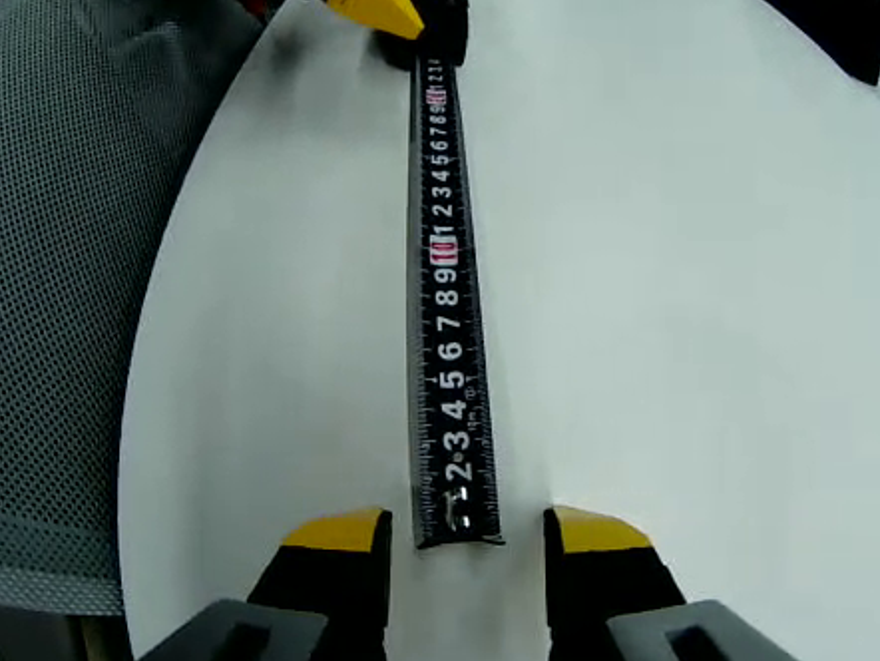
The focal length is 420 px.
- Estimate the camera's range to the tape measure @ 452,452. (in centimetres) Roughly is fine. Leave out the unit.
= 12
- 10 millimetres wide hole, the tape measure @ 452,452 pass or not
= Nope
